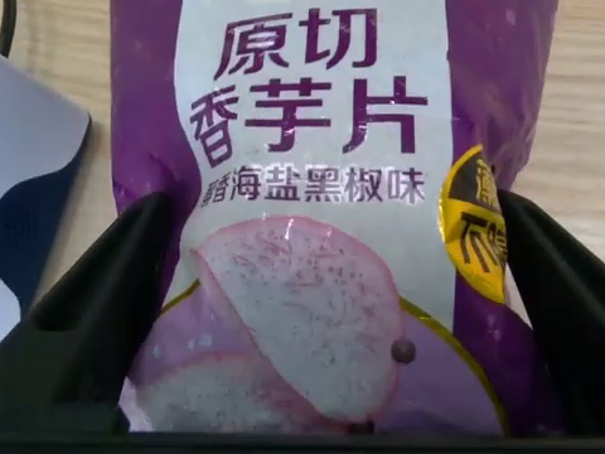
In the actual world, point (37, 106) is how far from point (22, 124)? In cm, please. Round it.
1 cm
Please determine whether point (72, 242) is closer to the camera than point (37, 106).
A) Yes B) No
B)
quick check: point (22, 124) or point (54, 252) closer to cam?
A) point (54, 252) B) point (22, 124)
B)
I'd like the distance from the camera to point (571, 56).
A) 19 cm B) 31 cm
A)
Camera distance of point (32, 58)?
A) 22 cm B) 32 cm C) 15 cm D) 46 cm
A)
